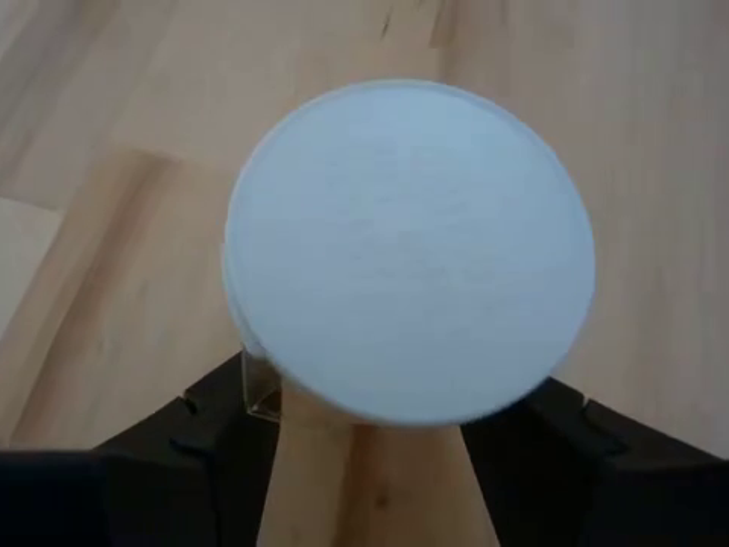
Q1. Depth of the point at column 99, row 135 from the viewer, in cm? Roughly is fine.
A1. 15 centimeters

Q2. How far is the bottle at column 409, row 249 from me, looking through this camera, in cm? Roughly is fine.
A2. 6 centimeters

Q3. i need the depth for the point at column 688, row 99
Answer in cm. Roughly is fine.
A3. 18 centimeters

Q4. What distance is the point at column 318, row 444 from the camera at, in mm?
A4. 120 millimeters

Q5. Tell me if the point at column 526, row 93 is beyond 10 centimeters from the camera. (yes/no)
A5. Yes

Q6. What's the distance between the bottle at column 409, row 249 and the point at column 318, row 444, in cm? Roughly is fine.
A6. 8 centimeters

